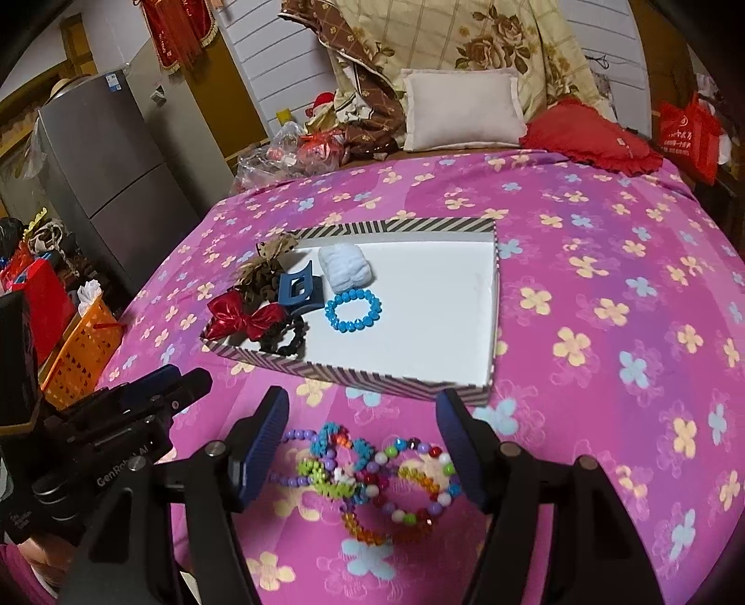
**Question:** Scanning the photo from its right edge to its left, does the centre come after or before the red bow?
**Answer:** Before

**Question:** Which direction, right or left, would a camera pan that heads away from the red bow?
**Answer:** Right

